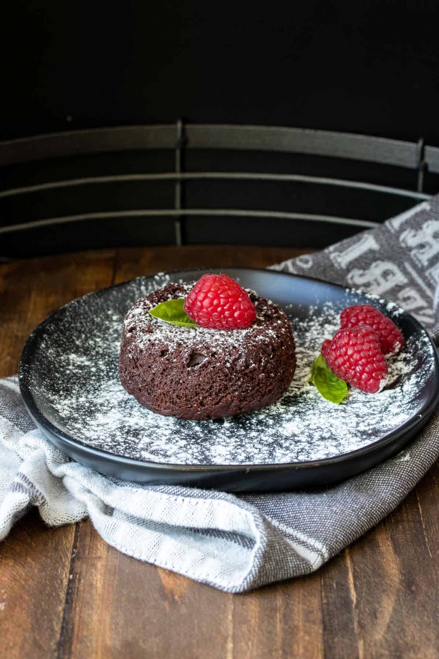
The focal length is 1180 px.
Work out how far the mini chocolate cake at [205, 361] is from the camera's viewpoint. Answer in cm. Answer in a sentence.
From where the picture was taken, the mini chocolate cake at [205, 361] is about 43 centimeters away.
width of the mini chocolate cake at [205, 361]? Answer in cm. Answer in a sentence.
A grasp on the mini chocolate cake at [205, 361] requires a jaw opening of about 6 centimeters.
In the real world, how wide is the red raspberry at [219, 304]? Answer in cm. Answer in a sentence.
A gripper closing on the red raspberry at [219, 304] needs an opening of about 2 centimeters.
